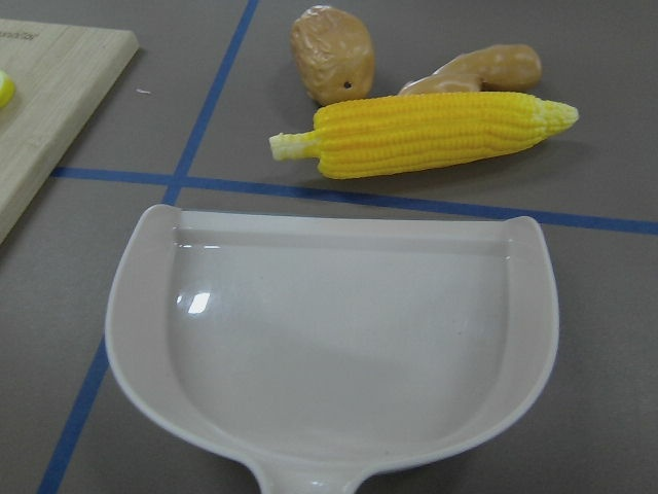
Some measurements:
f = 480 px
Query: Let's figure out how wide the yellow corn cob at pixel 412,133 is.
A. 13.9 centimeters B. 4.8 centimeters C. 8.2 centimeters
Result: B
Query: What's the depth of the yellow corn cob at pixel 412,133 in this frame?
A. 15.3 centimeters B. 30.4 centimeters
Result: B
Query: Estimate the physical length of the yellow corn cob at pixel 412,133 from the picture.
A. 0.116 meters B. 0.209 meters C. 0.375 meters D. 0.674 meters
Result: B
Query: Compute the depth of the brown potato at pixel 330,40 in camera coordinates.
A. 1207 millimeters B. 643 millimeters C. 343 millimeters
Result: C
